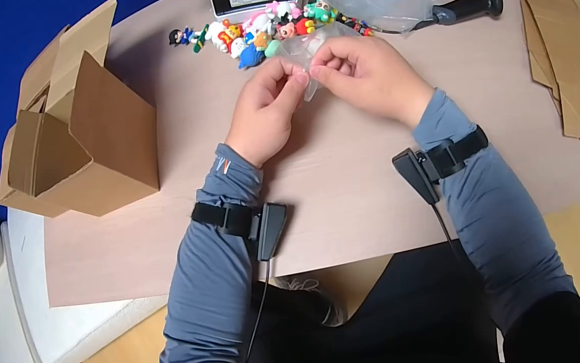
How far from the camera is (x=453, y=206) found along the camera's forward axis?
314 mm

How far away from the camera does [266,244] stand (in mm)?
364

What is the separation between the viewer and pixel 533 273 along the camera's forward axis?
0.245 metres

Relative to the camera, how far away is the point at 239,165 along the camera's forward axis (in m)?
0.345

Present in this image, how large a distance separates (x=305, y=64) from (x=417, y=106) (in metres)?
0.138

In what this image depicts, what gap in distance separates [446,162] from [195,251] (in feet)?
0.959

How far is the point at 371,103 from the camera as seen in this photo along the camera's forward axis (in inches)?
12.36

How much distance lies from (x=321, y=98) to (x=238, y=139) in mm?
144

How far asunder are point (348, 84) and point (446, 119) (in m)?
0.109

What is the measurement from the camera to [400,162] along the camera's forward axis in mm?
346

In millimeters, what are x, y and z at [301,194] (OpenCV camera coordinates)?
(15, 16, 406)

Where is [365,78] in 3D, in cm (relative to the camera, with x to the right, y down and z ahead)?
(7.6, -11.0, 30.9)

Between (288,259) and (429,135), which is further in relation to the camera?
(288,259)

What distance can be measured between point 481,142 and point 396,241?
0.532ft

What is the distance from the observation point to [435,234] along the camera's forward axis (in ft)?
1.180

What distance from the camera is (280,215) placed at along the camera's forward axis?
0.367m

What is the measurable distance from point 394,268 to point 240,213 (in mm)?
367

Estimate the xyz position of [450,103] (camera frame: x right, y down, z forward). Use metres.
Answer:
(0.172, -0.091, 0.302)

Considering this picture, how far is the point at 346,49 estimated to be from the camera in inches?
12.27
